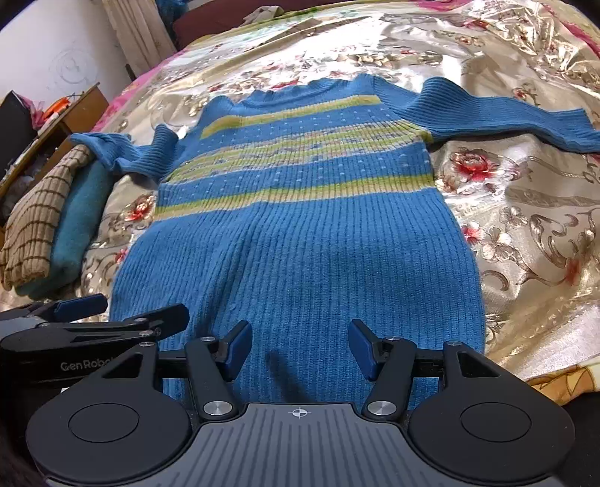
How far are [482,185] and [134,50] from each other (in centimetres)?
267.9

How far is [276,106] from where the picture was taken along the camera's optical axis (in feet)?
1.18

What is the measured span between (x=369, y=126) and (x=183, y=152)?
0.912 ft

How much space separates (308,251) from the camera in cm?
19.9

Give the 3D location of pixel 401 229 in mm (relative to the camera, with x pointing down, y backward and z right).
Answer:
(-21, -187, 70)

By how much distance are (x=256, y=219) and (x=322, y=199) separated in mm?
60

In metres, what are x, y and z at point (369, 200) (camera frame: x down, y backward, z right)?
(-0.049, -0.226, 0.057)

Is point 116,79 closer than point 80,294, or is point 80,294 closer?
point 80,294

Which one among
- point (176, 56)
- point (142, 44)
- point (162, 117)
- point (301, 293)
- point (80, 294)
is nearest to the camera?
point (301, 293)

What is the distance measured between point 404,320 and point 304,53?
60.0 cm

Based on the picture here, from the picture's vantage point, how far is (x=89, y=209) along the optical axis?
341mm

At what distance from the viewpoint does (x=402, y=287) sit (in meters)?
0.17

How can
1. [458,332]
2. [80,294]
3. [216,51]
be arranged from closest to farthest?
[458,332], [80,294], [216,51]

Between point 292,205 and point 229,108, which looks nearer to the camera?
point 292,205

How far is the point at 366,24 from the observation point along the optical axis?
573mm

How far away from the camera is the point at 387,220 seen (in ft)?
0.66

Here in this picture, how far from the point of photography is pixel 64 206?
31.1 cm

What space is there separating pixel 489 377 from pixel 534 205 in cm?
19.1

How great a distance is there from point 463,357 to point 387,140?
0.25 metres

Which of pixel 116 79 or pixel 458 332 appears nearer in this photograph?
pixel 458 332

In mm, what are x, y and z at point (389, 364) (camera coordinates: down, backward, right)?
(32, -78, 27)

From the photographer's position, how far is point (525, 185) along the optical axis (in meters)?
0.18

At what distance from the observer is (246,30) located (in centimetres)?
93.8
